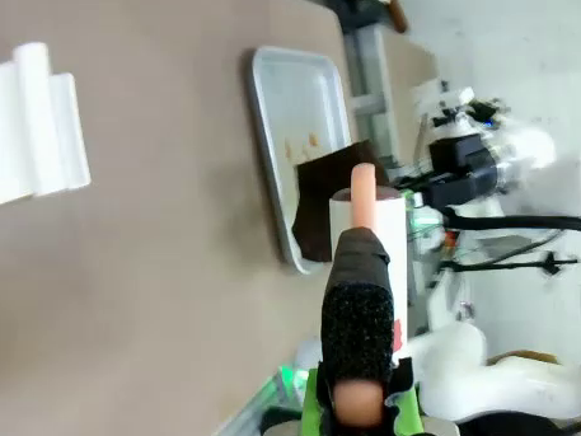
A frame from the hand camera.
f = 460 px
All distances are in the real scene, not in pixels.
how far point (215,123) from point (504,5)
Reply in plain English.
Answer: It comes to 321 cm.
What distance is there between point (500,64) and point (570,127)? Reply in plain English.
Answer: 71 cm
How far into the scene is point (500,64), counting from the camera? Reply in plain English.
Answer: Roughly 306 cm.
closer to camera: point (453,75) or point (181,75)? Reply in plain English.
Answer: Point (181,75) sits closer.
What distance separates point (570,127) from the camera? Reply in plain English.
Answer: 291 cm.
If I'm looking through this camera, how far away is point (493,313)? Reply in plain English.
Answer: I'd estimate 355 cm.
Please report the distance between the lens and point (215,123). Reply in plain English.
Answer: Depth: 59 cm.
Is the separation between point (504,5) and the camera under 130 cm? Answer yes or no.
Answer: No
